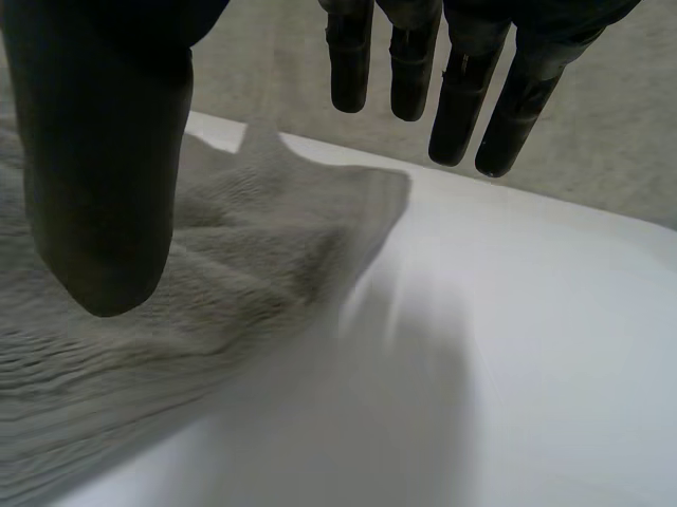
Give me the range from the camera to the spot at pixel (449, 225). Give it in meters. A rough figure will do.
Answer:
0.48 meters
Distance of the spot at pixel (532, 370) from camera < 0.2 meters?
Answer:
nope
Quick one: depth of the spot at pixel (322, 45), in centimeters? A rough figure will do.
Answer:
62 centimeters
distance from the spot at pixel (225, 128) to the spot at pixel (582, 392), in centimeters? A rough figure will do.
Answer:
57 centimeters
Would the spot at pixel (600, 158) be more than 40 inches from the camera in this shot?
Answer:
nope
